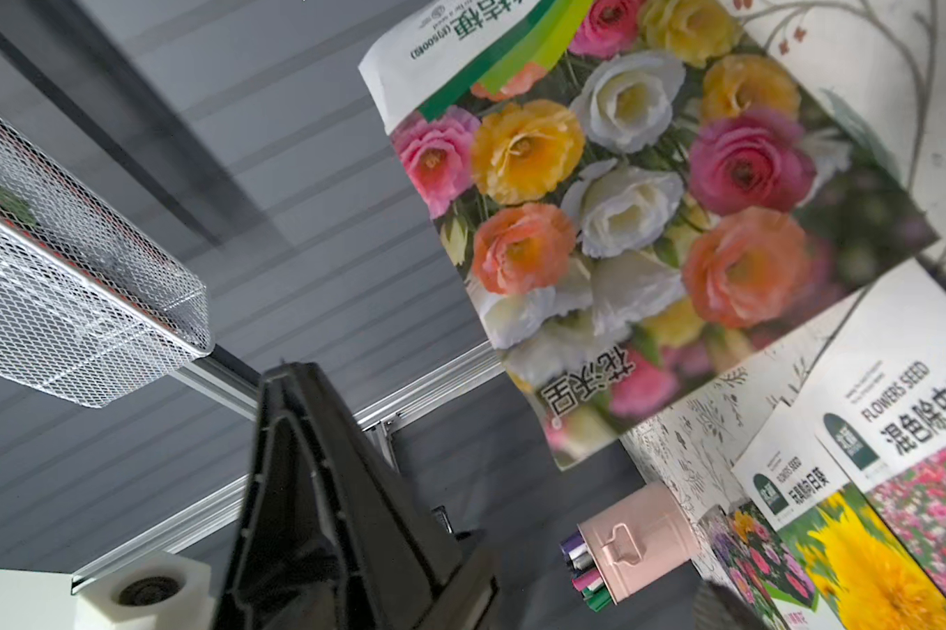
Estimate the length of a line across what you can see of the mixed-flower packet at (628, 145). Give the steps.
True span: about 11.8 cm
Edges: (449, 257), (770, 58)
Span in the image = sqrt((770 - 449)^2 + (257 - 58)^2) = 378 px
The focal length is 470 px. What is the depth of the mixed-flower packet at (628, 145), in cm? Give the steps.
Depth = focal length * true span / span in the image = 470 * 11.8 / 378 = 14.7 cm
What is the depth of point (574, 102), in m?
0.158
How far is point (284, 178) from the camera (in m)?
0.489
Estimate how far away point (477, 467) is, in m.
0.806
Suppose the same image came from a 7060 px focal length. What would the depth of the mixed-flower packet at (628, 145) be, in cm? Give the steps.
Depth = focal length * true span / span in the image = 7060 * 11.8 / 378 = 220.4 cm
